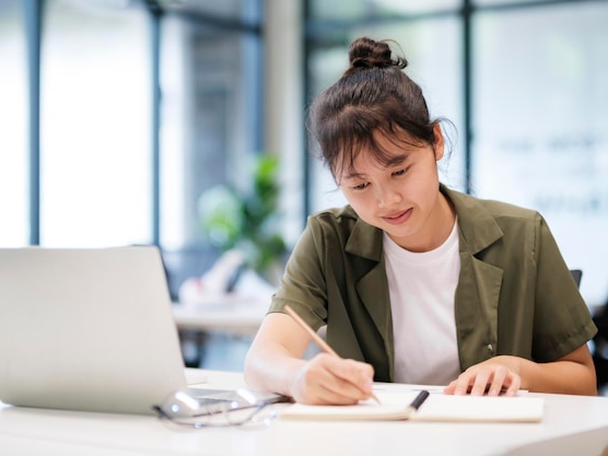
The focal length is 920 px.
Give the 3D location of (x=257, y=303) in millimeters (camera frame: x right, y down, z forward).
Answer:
(-217, 353, 4312)

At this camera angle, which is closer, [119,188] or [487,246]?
[487,246]

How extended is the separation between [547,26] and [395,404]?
6.13 m

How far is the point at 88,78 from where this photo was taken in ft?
20.9

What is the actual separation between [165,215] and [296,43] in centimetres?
197

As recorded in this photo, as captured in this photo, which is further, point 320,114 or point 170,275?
point 170,275

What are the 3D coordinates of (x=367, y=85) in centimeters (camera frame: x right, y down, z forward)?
(12, -26, 168)

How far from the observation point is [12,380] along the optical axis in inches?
53.6

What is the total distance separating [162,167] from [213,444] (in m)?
6.22

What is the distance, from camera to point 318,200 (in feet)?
25.6

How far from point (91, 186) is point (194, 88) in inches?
59.5

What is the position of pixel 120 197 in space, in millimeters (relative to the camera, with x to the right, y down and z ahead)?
(-1323, -221, 6661)

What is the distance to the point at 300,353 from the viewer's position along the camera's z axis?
1689mm

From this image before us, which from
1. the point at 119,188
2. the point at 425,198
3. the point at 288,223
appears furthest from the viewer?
the point at 288,223

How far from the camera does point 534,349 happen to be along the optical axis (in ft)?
5.96

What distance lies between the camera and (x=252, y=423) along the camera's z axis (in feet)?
3.91

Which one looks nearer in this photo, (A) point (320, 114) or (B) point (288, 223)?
(A) point (320, 114)

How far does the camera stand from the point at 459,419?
1.20m

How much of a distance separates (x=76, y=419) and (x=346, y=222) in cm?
81

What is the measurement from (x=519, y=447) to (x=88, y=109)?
5.66 metres

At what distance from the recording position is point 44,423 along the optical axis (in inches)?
48.5

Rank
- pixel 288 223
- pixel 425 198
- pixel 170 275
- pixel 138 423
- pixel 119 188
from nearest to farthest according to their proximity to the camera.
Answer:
1. pixel 138 423
2. pixel 425 198
3. pixel 170 275
4. pixel 119 188
5. pixel 288 223

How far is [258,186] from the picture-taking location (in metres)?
7.39
